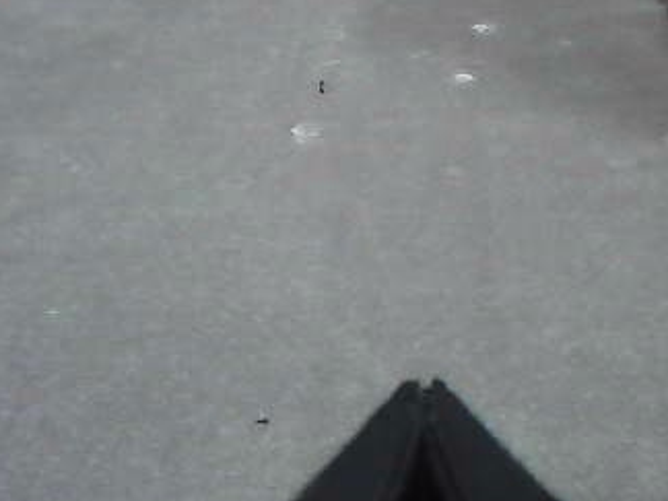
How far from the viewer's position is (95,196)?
409 mm

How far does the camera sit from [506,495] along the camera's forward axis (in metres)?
0.094

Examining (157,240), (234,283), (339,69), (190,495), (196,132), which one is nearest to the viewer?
(190,495)

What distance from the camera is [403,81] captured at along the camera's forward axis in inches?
19.59

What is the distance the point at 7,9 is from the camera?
603 mm

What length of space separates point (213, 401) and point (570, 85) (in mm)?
279

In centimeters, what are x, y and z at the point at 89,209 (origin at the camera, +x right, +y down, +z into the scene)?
(-10.1, -1.7, 40.1)

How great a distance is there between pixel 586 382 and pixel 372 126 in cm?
19.7

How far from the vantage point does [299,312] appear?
1.110 ft

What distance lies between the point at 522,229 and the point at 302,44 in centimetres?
22.2

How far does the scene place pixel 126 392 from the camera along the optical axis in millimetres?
308

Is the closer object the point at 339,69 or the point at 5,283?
the point at 5,283

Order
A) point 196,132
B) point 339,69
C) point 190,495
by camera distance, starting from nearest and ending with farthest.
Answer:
point 190,495, point 196,132, point 339,69

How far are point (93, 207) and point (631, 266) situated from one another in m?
0.221

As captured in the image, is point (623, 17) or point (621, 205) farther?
point (623, 17)

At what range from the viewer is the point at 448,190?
40.2 centimetres

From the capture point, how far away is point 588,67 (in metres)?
0.505

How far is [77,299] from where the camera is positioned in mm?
350

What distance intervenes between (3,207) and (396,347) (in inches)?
7.32

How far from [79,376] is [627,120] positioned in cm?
28.5

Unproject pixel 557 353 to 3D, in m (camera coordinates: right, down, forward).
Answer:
(0.076, 0.035, 0.312)

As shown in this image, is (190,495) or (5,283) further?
(5,283)

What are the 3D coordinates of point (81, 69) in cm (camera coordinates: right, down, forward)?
(-13.6, -9.9, 52.1)
